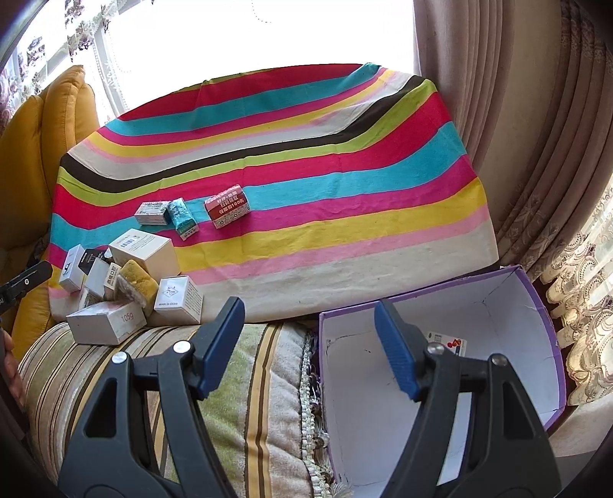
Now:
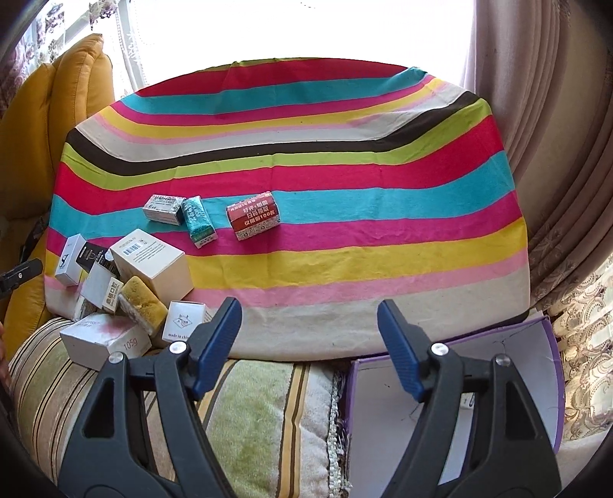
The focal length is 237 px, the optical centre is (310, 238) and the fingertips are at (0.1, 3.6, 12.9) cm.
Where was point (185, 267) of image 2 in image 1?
[173, 253]
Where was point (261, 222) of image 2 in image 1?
[233, 210]
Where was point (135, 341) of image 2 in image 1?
[131, 315]
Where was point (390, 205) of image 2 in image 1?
[348, 185]
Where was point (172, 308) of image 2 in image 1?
[162, 284]
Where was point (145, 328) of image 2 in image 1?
[139, 301]
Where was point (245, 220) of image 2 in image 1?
[219, 209]
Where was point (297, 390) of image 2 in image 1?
[268, 342]
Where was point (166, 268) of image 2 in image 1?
[156, 251]
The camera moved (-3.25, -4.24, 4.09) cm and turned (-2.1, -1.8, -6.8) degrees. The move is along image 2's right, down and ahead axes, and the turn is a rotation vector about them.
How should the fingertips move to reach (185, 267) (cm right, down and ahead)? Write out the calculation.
Match in image 1: (173, 253)
Lens distortion: too large to triangulate
Depth ≈ 22.1 cm
Right of the camera ≈ -13.0 cm
Down from the camera ≈ 3.0 cm
Offset = (right, down, depth) − fingertips = (-13.0, 3.0, 22.1) − (0.1, 3.6, 12.9) = (-13.1, -0.6, 9.2) cm
Would the fingertips close on that exact spot? no
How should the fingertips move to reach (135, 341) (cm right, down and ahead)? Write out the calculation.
Match in image 1: (131, 315)
Lens distortion: too large to triangulate
Depth ≈ 15.7 cm
Right of the camera ≈ -16.1 cm
Down from the camera ≈ 9.5 cm
Offset = (right, down, depth) − fingertips = (-16.1, 9.5, 15.7) − (0.1, 3.6, 12.9) = (-16.2, 5.9, 2.8) cm
Would the fingertips close on that exact spot? no
